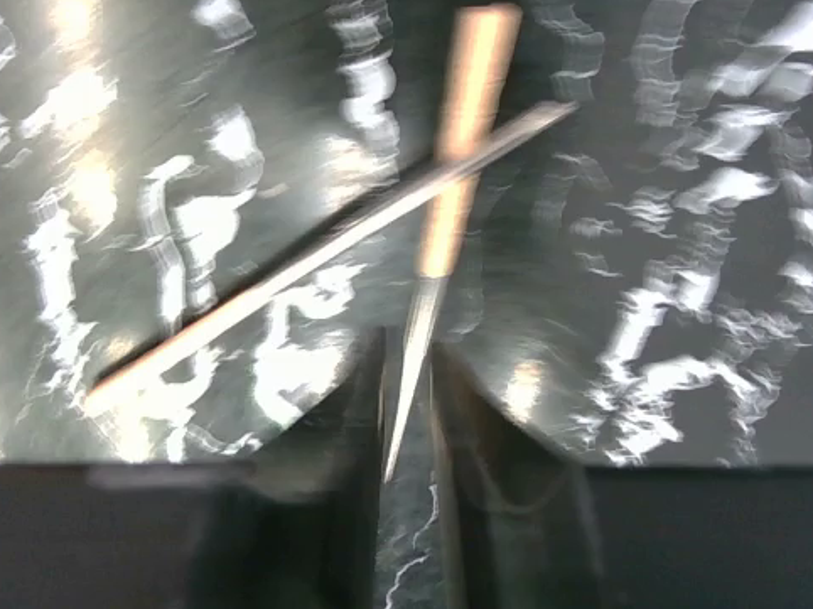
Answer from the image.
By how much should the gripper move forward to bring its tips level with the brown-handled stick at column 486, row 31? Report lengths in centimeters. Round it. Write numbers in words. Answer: Seven centimetres
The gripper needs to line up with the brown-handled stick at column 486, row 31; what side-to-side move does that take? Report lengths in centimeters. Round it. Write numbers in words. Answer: Two centimetres to the right
